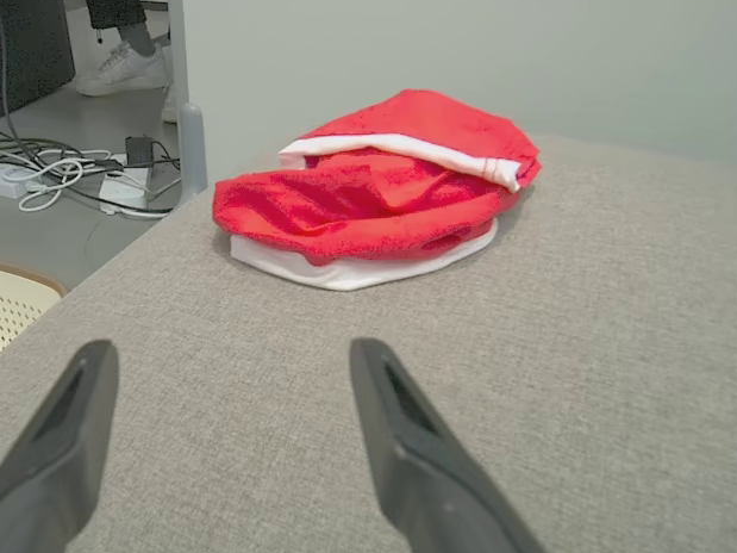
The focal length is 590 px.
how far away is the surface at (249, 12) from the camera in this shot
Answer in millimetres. 778 mm
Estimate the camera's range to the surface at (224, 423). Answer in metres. 0.230 m
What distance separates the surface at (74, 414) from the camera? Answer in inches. 3.1 in
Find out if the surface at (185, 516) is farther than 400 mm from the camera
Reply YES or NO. NO
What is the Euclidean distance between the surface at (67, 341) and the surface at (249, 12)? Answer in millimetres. 641 mm
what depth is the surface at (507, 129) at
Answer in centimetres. 38.5 cm
